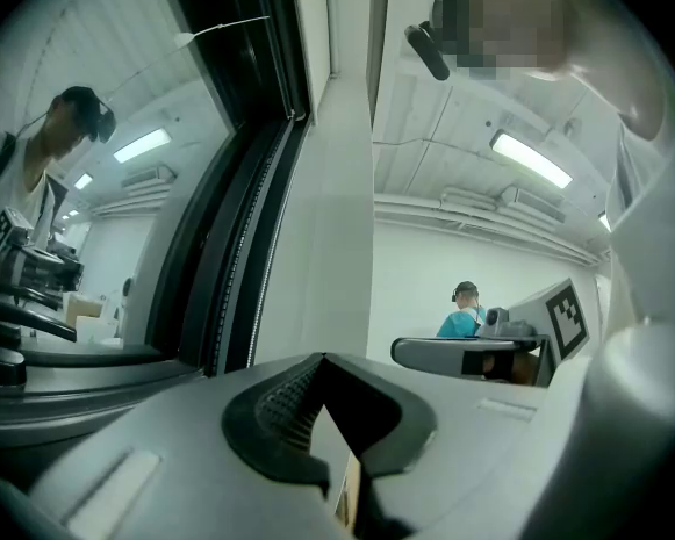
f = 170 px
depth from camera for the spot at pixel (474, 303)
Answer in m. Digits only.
1.32
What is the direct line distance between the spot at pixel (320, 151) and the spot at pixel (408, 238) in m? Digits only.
2.16
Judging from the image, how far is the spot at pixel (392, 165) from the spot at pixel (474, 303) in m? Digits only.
1.69
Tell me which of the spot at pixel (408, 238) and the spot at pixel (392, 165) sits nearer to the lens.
spot at pixel (392, 165)
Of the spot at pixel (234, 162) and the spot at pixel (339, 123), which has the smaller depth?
spot at pixel (234, 162)
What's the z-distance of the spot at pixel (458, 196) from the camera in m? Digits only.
1.93
